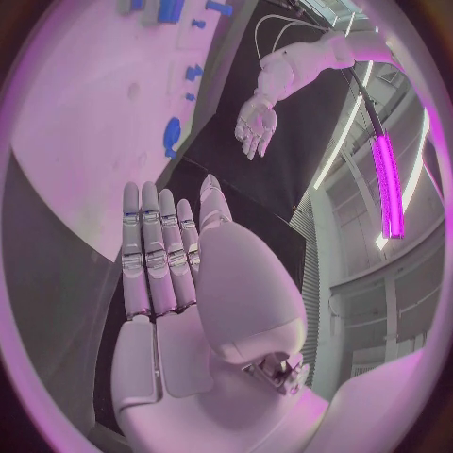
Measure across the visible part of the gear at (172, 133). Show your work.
Actual span ≈ 7.9 cm
Edge pixels: (166, 157), (176, 118)
Apparent span = sqrt((176 - 166)^2 + (157 - 118)^2) = 40 px
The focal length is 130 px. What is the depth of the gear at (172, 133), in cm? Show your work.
Depth = focal length * actual span / apparent span = 130 * 7.9 / 40 = 25.7 cm
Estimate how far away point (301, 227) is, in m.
1.31
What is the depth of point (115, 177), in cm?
14.0
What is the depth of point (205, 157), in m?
0.87
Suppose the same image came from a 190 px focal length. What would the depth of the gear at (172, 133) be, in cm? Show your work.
Depth = focal length * actual span / apparent span = 190 * 7.9 / 40 = 37.5 cm
